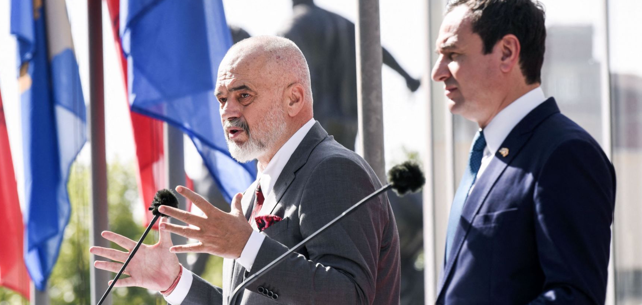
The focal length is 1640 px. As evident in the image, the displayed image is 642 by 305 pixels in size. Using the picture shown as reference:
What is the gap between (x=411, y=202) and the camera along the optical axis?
13.8m

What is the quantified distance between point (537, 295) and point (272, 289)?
1.00 metres

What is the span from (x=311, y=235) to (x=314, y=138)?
4.34ft

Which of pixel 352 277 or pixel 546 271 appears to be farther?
pixel 352 277

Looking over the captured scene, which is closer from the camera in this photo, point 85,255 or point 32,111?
point 32,111

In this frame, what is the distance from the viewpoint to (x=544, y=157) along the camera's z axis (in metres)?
3.70

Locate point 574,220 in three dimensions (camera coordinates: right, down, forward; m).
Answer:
(0.54, 0.15, 3.52)

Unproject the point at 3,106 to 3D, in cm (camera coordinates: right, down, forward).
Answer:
(-265, -38, 1363)

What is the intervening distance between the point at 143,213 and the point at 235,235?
296 inches

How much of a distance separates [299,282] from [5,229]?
9.34 m

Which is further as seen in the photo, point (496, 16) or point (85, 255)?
point (85, 255)

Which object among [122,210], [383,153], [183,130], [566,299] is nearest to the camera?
[566,299]

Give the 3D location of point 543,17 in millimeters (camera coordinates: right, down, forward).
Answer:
(561, -341, 4124)

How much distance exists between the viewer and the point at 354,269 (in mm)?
4642

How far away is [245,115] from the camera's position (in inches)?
215

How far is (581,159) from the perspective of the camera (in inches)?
142

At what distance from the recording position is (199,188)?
13713mm

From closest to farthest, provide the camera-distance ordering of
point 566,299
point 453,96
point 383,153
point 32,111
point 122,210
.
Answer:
1. point 566,299
2. point 453,96
3. point 383,153
4. point 32,111
5. point 122,210

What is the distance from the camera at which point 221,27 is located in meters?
10.9

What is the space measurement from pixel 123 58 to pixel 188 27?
170 cm

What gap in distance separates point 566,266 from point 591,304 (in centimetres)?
10

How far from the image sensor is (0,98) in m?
13.6

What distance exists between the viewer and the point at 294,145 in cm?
547
